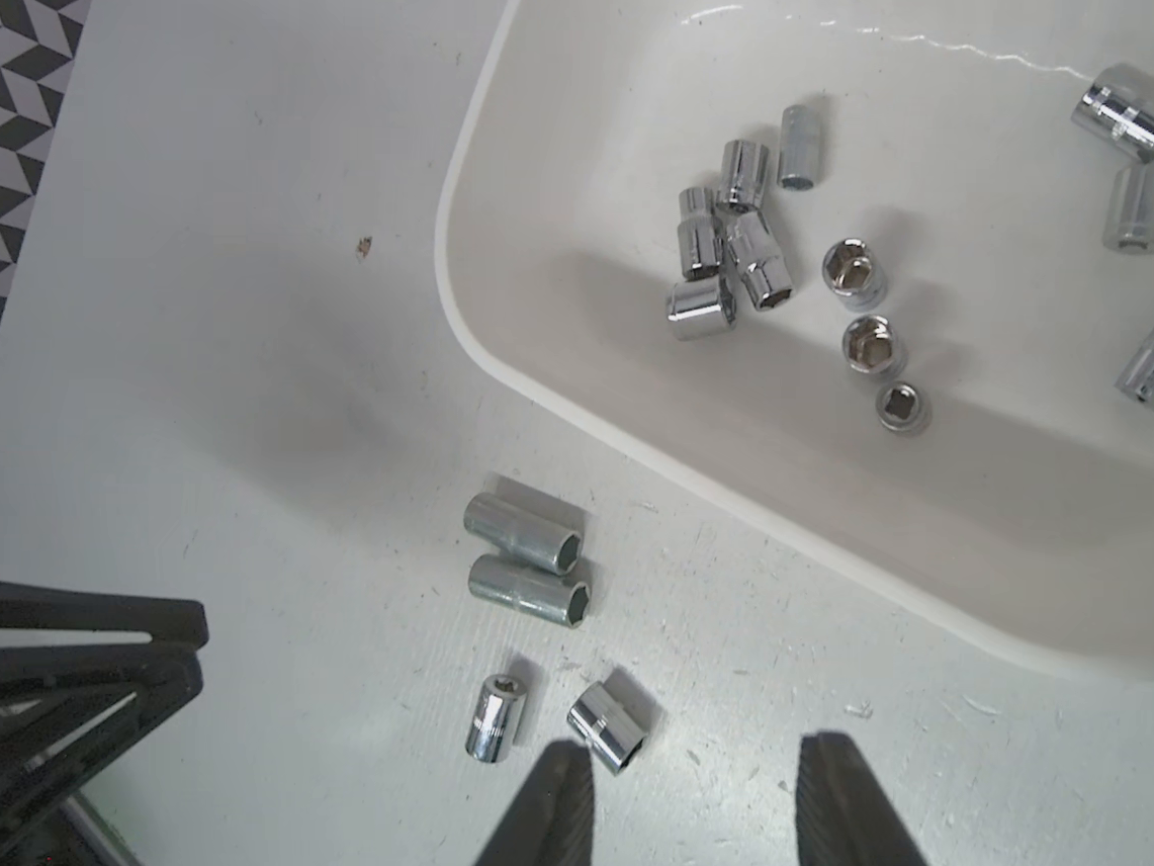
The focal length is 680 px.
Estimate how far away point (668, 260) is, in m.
0.253
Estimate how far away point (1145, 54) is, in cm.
18.8
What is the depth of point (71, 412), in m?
0.418
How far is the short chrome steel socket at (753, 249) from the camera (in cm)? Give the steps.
True span ≈ 3.2 cm
Endpoints: (739, 214), (775, 305)
Apparent span = sqrt((775 - 739)^2 + (305 - 214)^2) = 98 px
Distance = focal length * true span / apparent span = 680 * 3.2 / 98 = 22.2 cm
